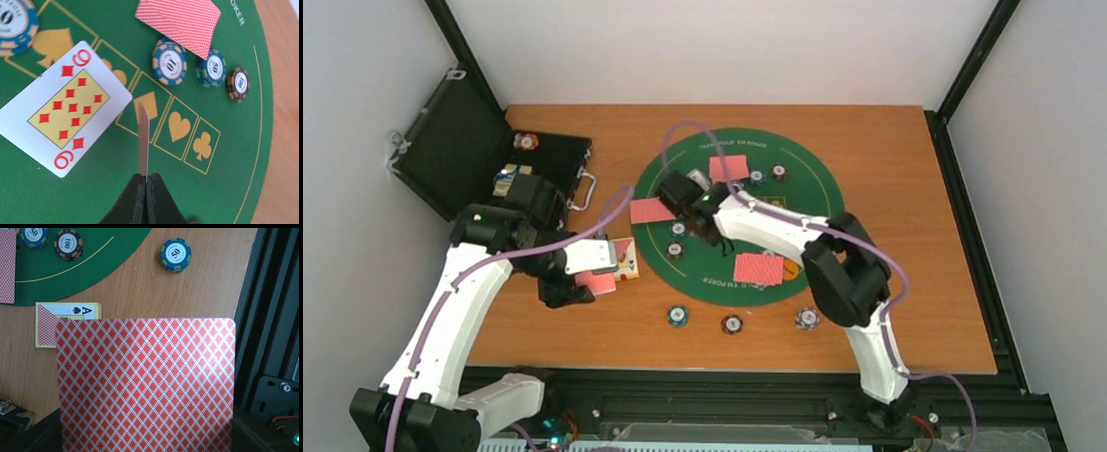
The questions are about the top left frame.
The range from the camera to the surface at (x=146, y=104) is 190 millimeters.
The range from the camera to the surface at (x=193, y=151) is 226 millimeters.
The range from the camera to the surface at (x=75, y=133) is 154 millimeters.
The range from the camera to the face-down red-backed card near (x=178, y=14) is 206 millimeters.
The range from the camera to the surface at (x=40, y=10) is 140 millimeters.
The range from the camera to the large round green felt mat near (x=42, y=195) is 141 millimeters.
